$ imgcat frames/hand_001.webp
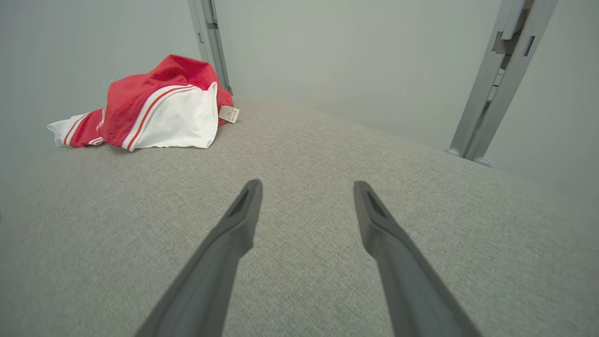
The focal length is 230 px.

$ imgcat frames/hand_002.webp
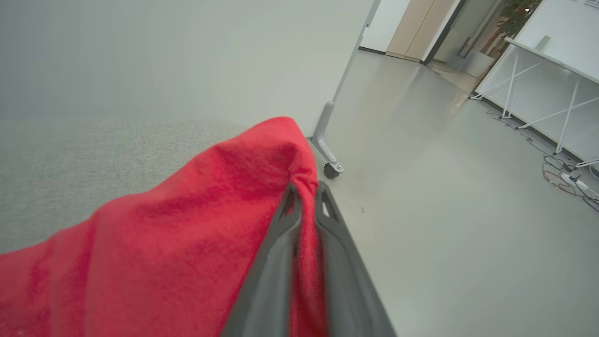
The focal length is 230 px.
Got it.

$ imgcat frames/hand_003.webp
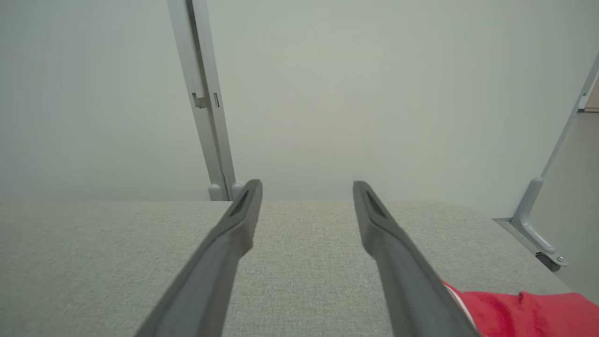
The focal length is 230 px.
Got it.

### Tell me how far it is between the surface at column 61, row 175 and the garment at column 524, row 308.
About 103.1 cm.

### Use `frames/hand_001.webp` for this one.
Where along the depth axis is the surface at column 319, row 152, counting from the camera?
About 30.9 cm.

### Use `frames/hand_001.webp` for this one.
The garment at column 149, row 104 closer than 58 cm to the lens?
Yes.

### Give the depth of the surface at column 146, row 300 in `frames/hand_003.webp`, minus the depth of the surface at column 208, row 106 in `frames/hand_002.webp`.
-39.5 cm.

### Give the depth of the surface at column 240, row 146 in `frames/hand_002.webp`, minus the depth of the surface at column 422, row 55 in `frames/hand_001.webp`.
-41.8 cm.

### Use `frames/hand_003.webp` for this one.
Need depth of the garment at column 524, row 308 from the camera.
About 17.8 cm.

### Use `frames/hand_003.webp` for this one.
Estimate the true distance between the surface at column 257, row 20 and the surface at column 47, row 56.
About 52.3 cm.

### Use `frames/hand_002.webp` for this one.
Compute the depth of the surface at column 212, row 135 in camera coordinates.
About 32.9 cm.

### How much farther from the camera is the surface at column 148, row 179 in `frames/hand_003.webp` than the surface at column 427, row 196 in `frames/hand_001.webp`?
44.3 cm.

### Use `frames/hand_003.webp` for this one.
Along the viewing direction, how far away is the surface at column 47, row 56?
About 52.5 cm.

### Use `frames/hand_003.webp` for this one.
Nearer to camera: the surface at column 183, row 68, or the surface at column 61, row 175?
The surface at column 183, row 68.

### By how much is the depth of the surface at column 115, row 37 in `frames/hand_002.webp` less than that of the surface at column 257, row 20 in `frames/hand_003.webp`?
8.1 cm.

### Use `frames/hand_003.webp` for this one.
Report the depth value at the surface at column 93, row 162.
About 65.3 cm.

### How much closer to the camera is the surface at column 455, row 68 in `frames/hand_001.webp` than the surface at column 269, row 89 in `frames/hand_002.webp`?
18.7 cm.

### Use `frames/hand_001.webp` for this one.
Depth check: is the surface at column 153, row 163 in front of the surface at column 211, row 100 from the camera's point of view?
Yes.

